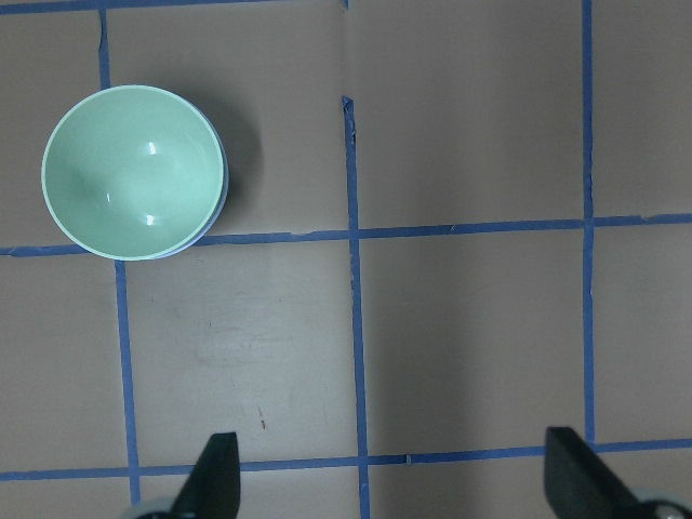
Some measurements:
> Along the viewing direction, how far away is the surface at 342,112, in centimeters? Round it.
It's about 50 cm away.
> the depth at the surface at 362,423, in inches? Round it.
It's about 21 in away.
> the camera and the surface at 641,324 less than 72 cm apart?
yes
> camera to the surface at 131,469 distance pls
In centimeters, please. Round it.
Around 52 cm.
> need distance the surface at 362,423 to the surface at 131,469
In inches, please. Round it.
About 10 in.
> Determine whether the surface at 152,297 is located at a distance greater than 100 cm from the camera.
no
